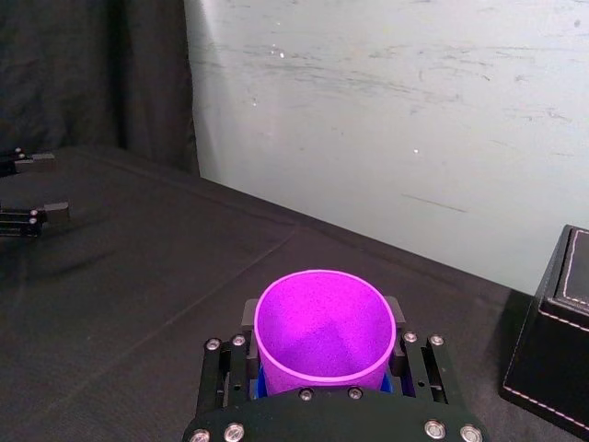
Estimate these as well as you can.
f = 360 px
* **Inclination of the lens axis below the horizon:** 29 deg
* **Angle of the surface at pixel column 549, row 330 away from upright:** 2 deg
